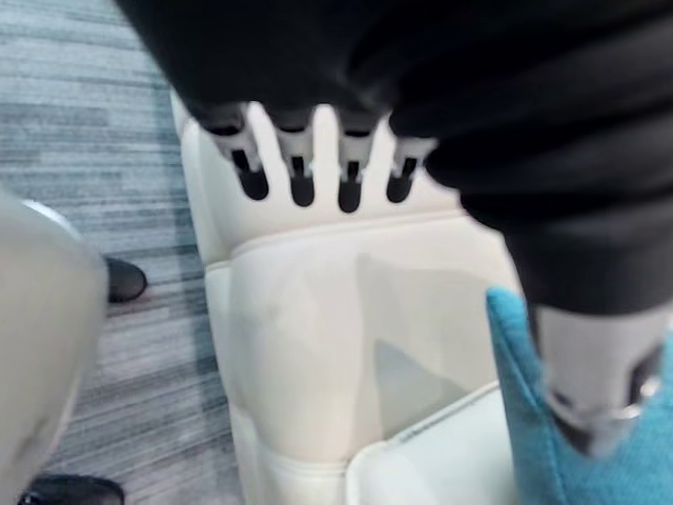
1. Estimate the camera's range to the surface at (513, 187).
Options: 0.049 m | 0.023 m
0.049 m
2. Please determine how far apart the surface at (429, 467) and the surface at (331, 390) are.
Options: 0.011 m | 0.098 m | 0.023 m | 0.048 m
0.098 m
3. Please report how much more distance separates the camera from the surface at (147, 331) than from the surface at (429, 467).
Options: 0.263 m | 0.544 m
0.263 m
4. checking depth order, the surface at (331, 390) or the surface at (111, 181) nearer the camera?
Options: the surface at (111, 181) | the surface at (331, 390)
the surface at (331, 390)
